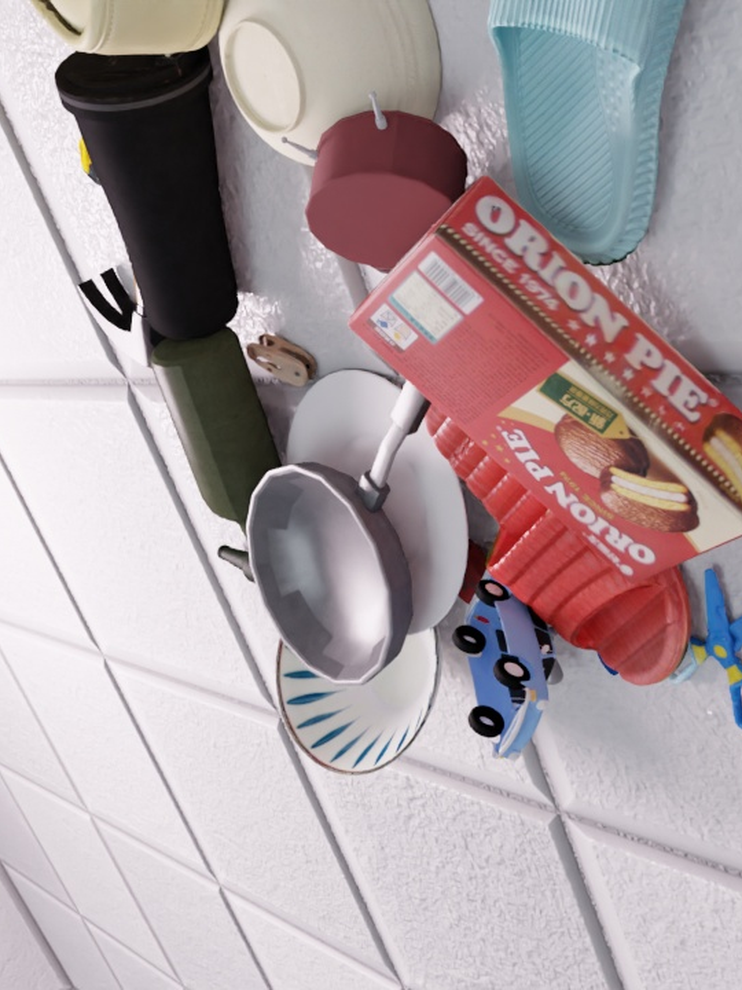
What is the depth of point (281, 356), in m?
0.972
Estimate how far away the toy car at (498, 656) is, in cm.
84.0
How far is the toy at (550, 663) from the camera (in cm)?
91.4
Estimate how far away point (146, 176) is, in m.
0.864
